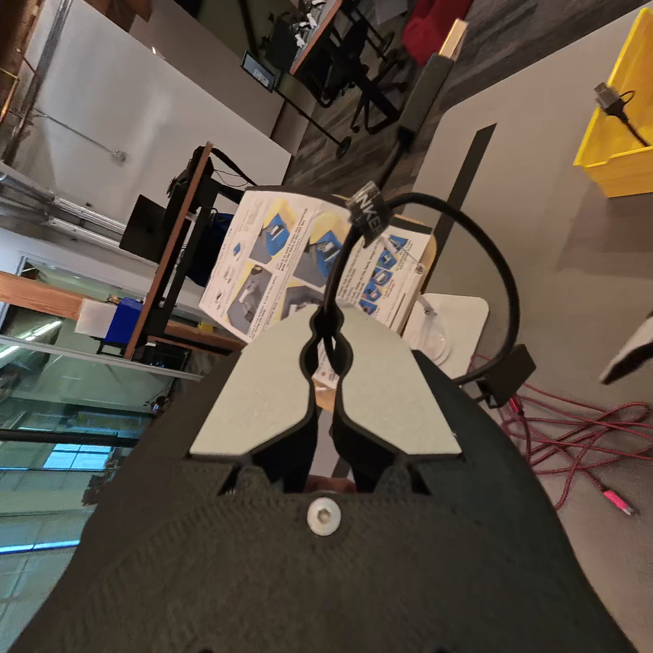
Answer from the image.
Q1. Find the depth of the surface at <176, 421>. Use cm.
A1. 7.0 cm

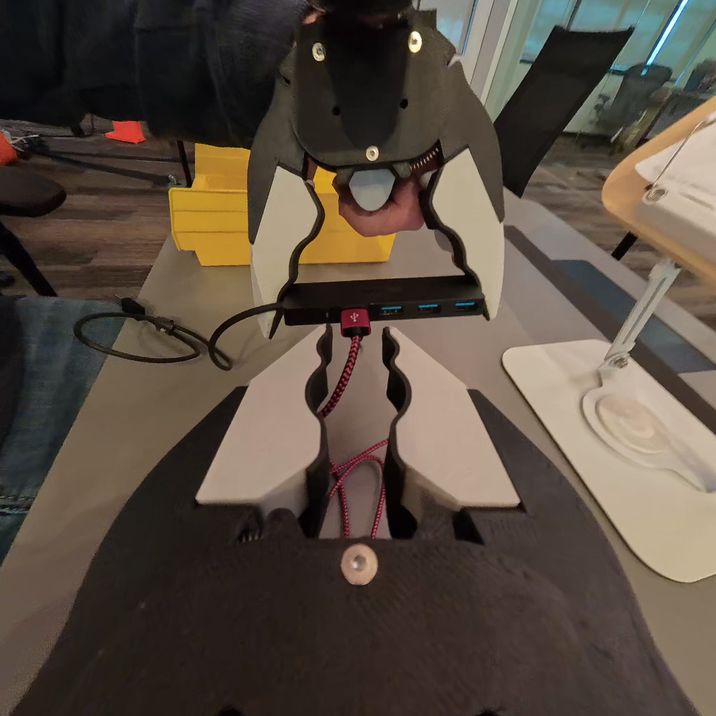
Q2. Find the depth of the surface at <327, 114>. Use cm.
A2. 13.6 cm

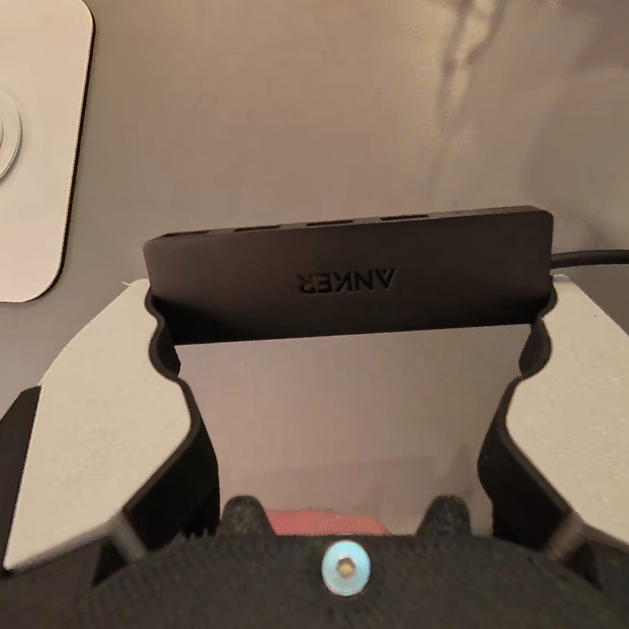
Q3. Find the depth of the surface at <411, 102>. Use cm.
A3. 23.5 cm

